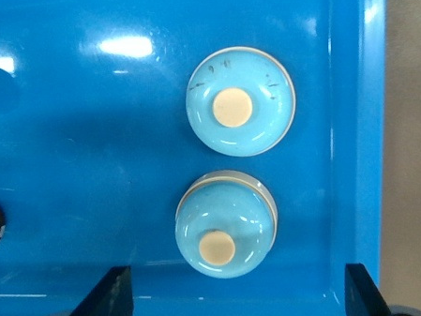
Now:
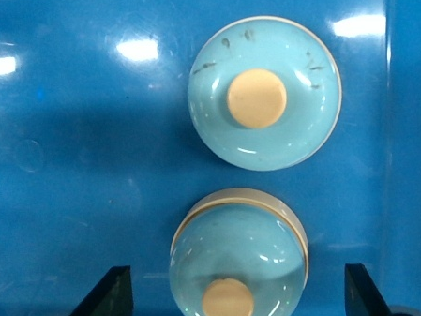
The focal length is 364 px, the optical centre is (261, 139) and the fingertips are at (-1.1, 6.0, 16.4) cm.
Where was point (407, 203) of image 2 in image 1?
[343, 176]
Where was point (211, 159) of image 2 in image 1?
[204, 149]
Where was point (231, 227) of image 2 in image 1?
[219, 197]
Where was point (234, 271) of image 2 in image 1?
[222, 226]
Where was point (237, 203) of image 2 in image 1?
[223, 181]
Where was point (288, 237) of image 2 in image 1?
[261, 205]
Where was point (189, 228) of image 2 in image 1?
[189, 199]
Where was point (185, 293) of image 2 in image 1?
[187, 243]
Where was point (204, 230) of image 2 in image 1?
[200, 199]
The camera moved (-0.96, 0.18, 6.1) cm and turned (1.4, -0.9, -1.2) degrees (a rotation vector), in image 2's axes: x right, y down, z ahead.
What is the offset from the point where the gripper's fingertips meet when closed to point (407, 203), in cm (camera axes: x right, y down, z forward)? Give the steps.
Match in image 1: (343, 176)
Lens distortion: small
With the camera's turn undone = (343, 176) rotated by (-1.4, 0.9, 1.2) degrees = (348, 187)
Parallax in x = 348 - 407 = -59 px
Pixels from centre = 348 - 261 = 87 px
Depth = (focal length × move right - pixels from centre × move ahead) / parallax = (364 × (-0.96) - 87 × 6.1) / (-59) = (-349.44 - 530.7) / (-59) = -880.14 / (-59) = 14.9 cm
Right of the camera = (x - centre x) × depth / focal length = (407 - 261) × 14.9 / 364 = 6.0 cm
Down from the camera = (y - centre y) × depth / focal length = (203 - 139) × 14.9 / 364 = 2.6 cm
Offset = (right, down, depth) - fingertips = (6.0, 2.6, 14.9) - (-1.1, 6.0, 16.4) = (7.1, -3.4, -1.5) cm
Between the fingers? no
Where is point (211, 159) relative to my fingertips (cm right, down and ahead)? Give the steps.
Match in image 1: (204, 149)
Lens distortion: small
With the camera's turn undone = (204, 149) rotated by (-1.4, 0.9, 1.2) degrees = (210, 157)
Parallax in y = 157 - 159 = -2 px, too small to triangulate
Estimated depth ≈ 17.0 cm
Right of the camera = (x - centre x) × depth / focal length = (211 - 261) × 17.0 / 364 = -2.3 cm
Down from the camera = (y - centre y) × depth / focal length = (159 - 139) × 17.0 / 364 = 0.9 cm
Offset = (right, down, depth) - fingertips = (-2.3, 0.9, 17.0) - (-1.1, 6.0, 16.4) = (-1.2, -5.1, 0.6) cm
Between the fingers? no
